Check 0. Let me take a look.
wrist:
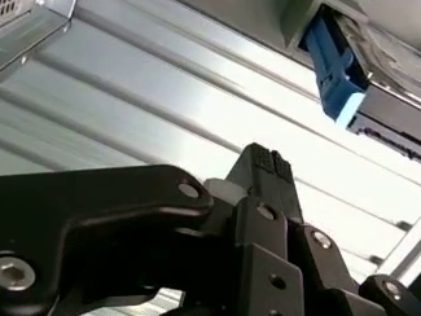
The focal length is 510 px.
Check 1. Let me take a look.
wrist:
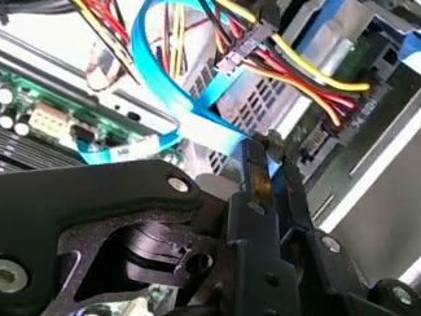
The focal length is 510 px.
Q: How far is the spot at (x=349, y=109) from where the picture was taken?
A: That's 0.171 metres.
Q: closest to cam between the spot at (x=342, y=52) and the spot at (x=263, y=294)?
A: Pretty sure it's the spot at (x=263, y=294).
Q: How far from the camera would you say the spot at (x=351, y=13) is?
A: 0.185 metres from the camera.
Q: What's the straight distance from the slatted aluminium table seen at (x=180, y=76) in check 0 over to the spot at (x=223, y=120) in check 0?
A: It's about 0.045 metres.
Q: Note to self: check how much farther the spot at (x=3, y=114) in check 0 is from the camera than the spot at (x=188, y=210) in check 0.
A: My estimate is 0.278 metres.
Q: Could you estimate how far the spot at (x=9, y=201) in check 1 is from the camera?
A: 0.084 metres from the camera.
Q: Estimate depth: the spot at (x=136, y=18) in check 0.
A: Estimated at 0.353 metres.
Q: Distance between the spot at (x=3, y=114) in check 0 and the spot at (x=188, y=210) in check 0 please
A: approx 0.319 metres
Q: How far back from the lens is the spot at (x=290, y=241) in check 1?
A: Maybe 0.129 metres.
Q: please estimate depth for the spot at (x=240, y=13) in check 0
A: About 0.342 metres from the camera.
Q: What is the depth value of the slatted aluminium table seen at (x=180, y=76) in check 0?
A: The depth is 0.368 metres.
